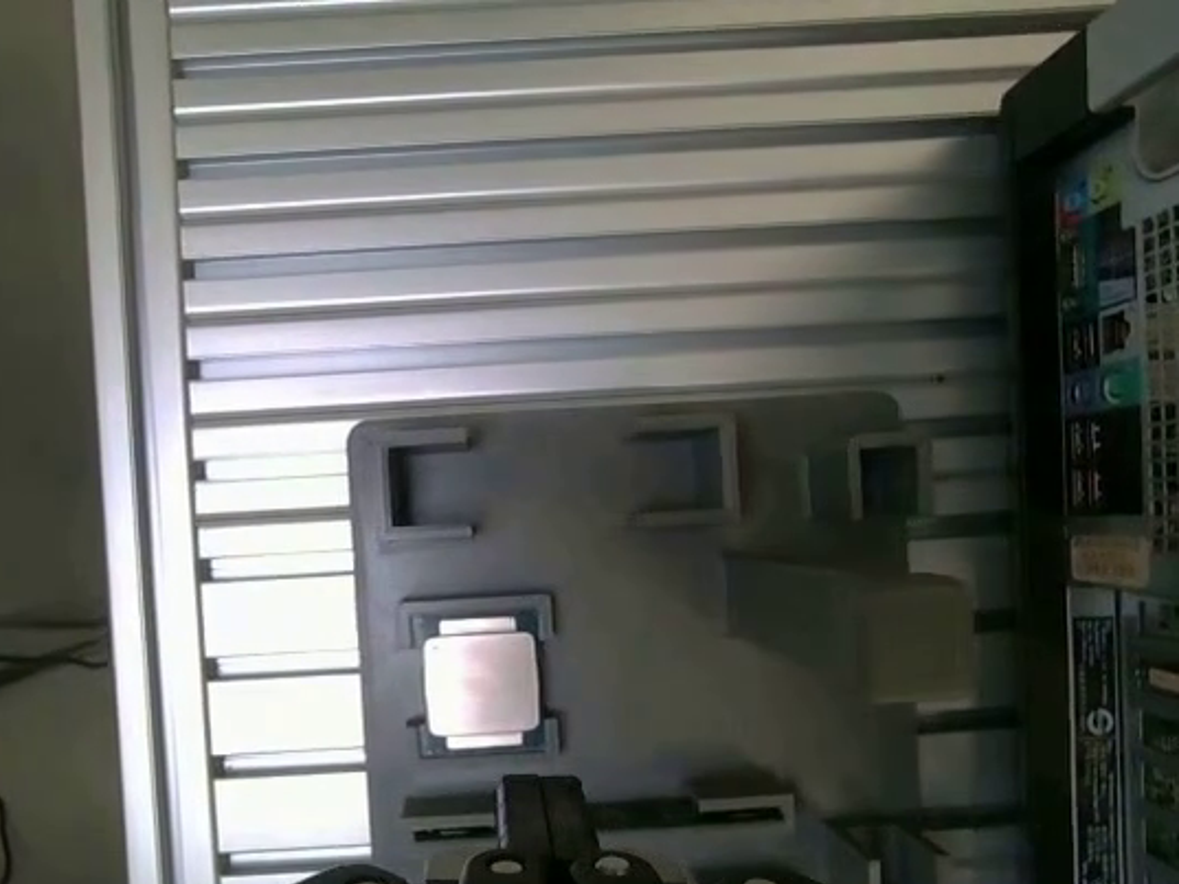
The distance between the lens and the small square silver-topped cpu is 31.8 centimeters.
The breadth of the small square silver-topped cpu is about 4.1 centimeters.
